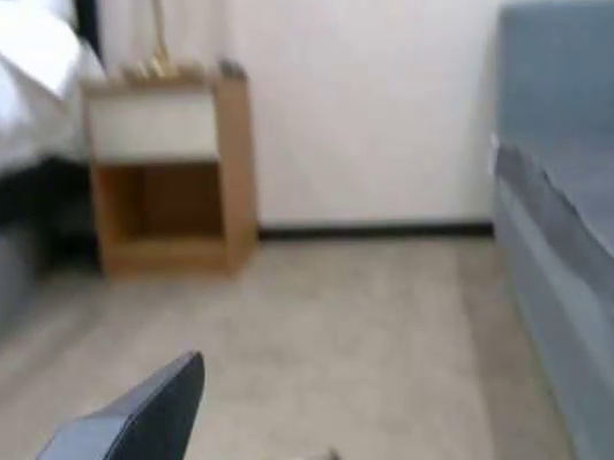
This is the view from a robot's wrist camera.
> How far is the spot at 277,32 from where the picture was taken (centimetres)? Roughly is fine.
Approximately 193 cm
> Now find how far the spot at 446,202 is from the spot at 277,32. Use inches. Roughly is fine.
Approximately 27 in
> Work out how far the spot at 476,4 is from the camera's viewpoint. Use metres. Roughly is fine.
Approximately 1.80 m
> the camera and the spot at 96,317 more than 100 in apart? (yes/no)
No
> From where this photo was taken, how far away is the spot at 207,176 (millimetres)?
Approximately 1993 mm
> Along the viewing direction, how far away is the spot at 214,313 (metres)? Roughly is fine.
Approximately 1.51 m
